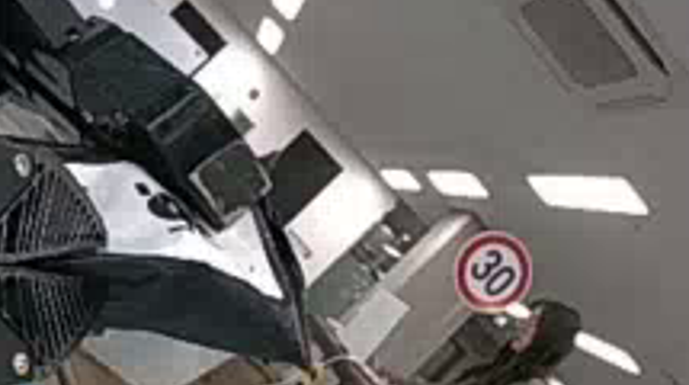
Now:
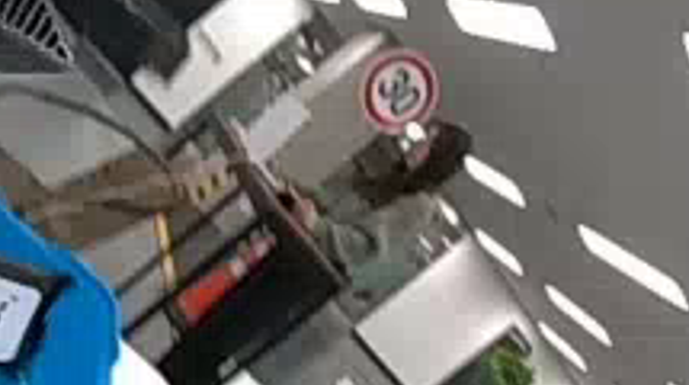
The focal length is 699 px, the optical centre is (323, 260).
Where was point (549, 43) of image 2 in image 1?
[641, 208]
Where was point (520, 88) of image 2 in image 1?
[617, 254]
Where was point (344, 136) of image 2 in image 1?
[441, 320]
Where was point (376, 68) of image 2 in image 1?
[466, 252]
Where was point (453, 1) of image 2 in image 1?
[535, 179]
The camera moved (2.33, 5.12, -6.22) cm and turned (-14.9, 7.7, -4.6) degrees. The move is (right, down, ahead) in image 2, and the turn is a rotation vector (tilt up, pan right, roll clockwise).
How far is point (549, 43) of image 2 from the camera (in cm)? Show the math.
Match in image 1: (641, 208)
Lens distortion: small
With the camera's turn undone = (641, 208) rotated by (14.9, -7.7, 4.6) degrees = (556, 48)
Disparity in x = 556 - 549 = 7 px, too small to triangulate
Estimated depth ≈ 384.8 cm
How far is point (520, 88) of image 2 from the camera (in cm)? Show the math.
Match in image 1: (617, 254)
Lens distortion: small
With the camera's turn undone = (617, 254) rotated by (14.9, -7.7, 4.6) degrees = (526, 92)
Disparity in x = 526 - 520 = 6 px, too small to triangulate
Estimated depth ≈ 457.1 cm
